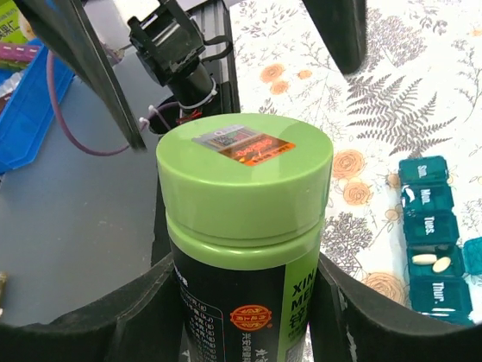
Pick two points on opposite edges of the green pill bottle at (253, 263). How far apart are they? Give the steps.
Physical span ≈ 4.3 cm
Edge pixels: (175, 263), (316, 263)
Span in pixels = 316 − 175 = 141 px
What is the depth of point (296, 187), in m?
0.079
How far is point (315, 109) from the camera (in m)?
0.428
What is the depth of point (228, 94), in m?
0.510
